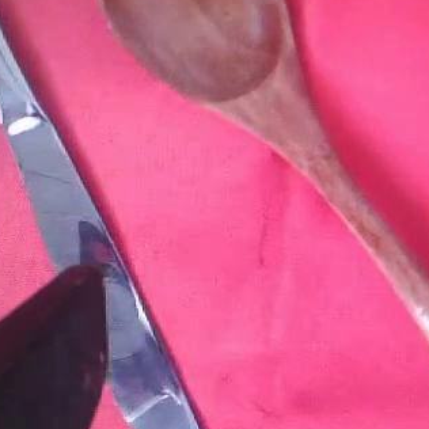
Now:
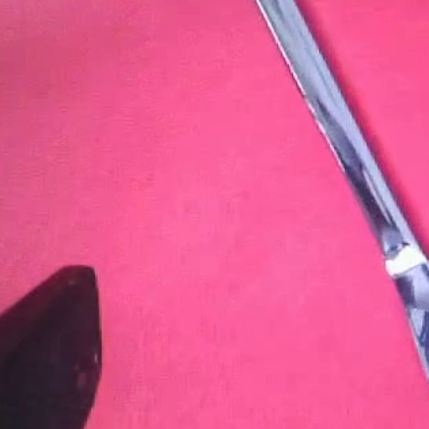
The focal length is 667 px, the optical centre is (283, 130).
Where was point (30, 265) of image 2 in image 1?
out of view
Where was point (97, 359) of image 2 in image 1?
on the gripper
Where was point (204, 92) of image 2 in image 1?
out of view
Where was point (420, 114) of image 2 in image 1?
out of view
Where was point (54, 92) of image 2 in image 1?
out of view
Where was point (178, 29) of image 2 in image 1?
out of view
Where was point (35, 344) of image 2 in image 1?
on the gripper
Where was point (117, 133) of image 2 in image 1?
out of view
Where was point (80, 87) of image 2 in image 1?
out of view
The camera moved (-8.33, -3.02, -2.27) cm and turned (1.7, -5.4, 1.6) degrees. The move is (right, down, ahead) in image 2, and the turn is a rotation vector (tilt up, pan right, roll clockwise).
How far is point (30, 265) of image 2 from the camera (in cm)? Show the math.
Same point in image 1: out of view, so can't triangulate
Depth ≈ 19.8 cm
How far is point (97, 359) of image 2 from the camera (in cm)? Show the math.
Same point in image 1: it moves with the camera, so can't triangulate
Depth ≈ 11.6 cm
